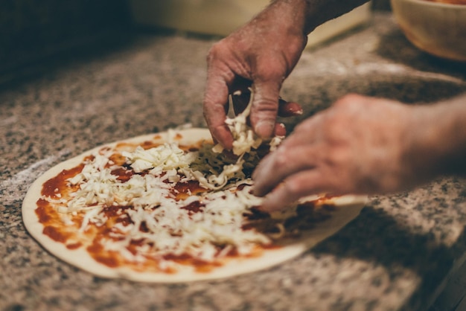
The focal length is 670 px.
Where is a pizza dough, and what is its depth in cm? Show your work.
Position in the image: (183, 271)
Opposite edges: (25, 221), (353, 218)
Apparent size = √((353 − 25)² + (221 − 218)²) = 328 px
Real size ≈ 31.0 cm
Distance = focal length × real size / apparent size = 670 × 31.0 / 328 = 63.3 cm
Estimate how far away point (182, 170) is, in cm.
75.2
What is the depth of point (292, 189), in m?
0.60
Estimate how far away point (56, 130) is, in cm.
90.1
